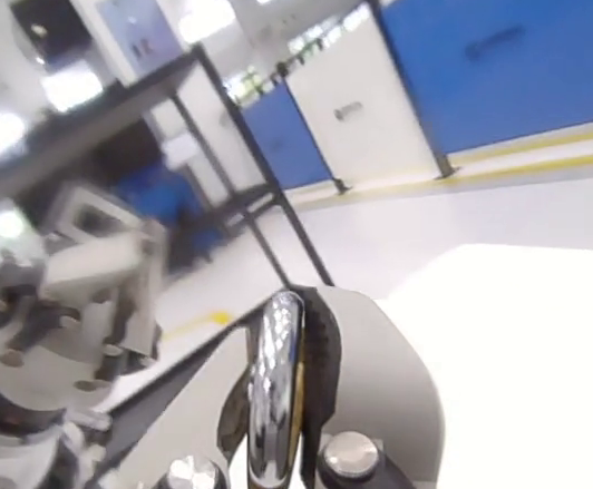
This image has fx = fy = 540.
Can you tell how much farther the camera is from the spot at pixel <294, 125> than from the spot at pixel <367, 32>? Roughly is fine.

About 4 ft.

depth of the spot at pixel <388, 84>
Roughly is fine.

The camera is 11 ft from the spot at pixel <388, 84>.

So how far is the spot at pixel <565, 27> from the spot at pixel <2, 91>? Roughly is fine.

Best guess: 16 ft.

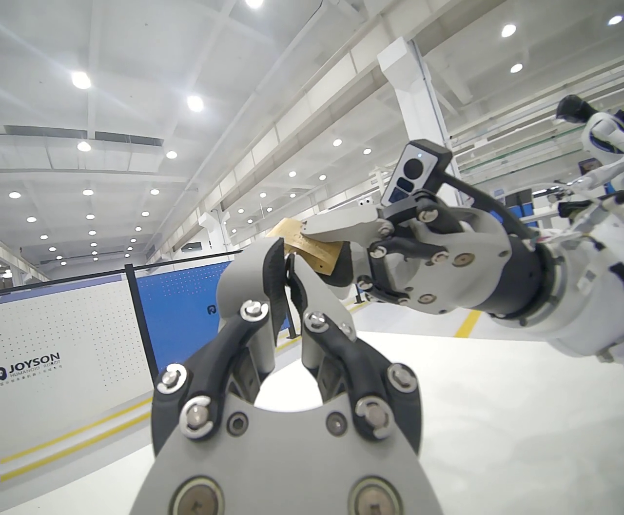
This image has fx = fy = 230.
Can you tell how much farther the camera is from the spot at pixel <229, 124> than from the spot at pixel <123, 98>? Roughly is fine.

About 4 ft.

depth of the spot at pixel <367, 94>
Roughly is fine.

The camera is 13 ft from the spot at pixel <367, 94>.

So how far is the spot at pixel <229, 124> from the thin dark key seen at <289, 274>? Roughly is fine.

Best guess: 17 ft.

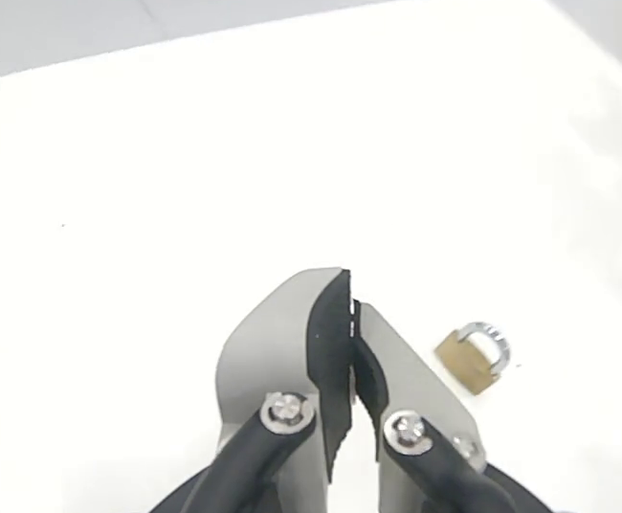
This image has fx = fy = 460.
Can you tell how much farther the camera is from the spot at pixel <35, 15> than from the spot at pixel <526, 243>? Roughly is fine.

About 3 ft.

depth of the padlock seen at <475, 359>
Roughly is fine.

The camera is 1 ft from the padlock seen at <475, 359>.

So how far is the spot at pixel <35, 15> from the padlock seen at <475, 359>? Roughly is fine.

Best guess: 5 ft.

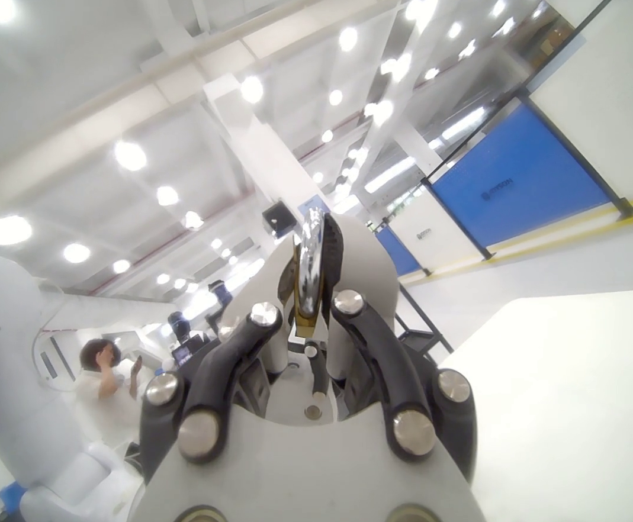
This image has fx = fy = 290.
Can you tell how much farther the camera is from the spot at pixel <47, 348> than from the spot at pixel <301, 62>? Roughly is fine.

About 3 ft.

depth of the spot at pixel <594, 126>
Roughly is fine.

The camera is 5 ft from the spot at pixel <594, 126>.

So how far is the spot at pixel <594, 126> from the spot at pixel <314, 36>? Roughly is fine.

Best guess: 8 ft.

